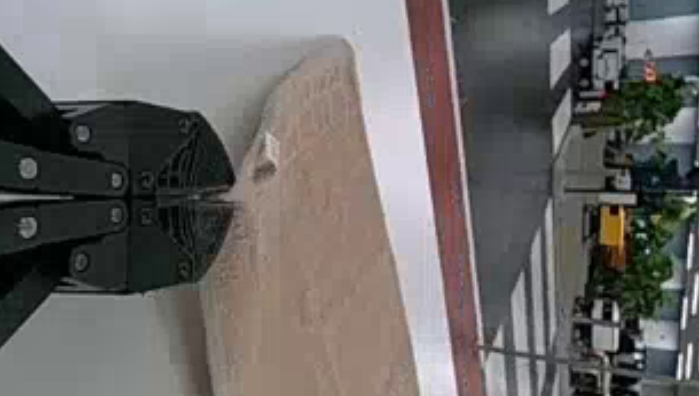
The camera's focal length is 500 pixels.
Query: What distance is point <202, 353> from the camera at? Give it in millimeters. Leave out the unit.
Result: 361
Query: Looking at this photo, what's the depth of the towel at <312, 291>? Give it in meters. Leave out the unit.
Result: 0.438
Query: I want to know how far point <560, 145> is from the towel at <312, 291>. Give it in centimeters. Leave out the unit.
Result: 718.5
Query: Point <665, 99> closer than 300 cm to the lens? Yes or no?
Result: no
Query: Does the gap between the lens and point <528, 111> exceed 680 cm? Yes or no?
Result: no
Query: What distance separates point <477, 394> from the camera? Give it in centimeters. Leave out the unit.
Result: 390.2
